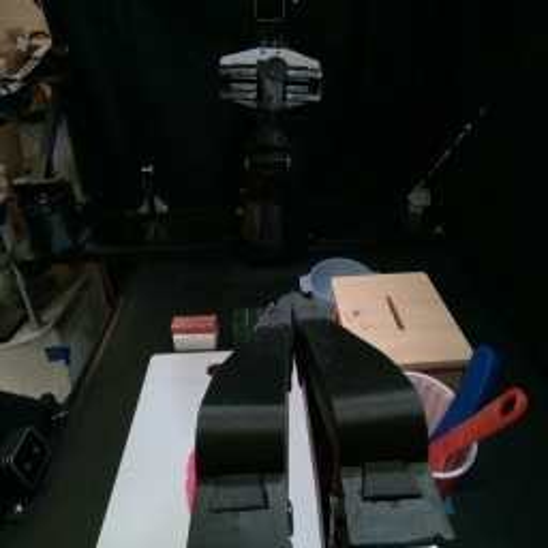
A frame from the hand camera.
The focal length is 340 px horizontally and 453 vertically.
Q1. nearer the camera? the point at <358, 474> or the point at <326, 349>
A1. The point at <358, 474>.

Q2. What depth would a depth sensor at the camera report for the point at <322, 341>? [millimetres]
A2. 100 millimetres.

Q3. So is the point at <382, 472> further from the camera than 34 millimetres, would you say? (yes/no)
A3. Yes.

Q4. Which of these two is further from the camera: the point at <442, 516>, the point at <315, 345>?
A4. The point at <315, 345>.

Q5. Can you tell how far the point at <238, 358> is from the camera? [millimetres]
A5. 93 millimetres.

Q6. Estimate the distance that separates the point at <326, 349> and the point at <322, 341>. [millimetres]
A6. 4 millimetres.

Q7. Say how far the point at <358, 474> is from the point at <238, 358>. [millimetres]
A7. 38 millimetres.

